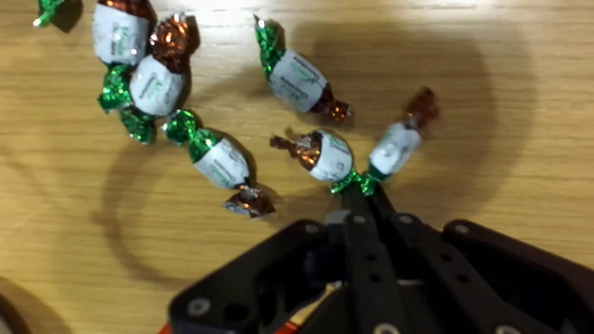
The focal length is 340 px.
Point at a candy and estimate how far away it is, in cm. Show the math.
Pixel: (300, 86)
Opposite edges: (272, 90), (307, 61)
Apparent size = sqrt((307 - 272)^2 + (90 - 61)^2) = 45 px
True size: about 1.9 cm
Distance from the camera = focal length * true size / apparent size = 340 * 1.9 / 45 = 14.4 cm
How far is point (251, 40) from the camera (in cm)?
14.7
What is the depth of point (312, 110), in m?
0.146
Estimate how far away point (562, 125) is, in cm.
15.7
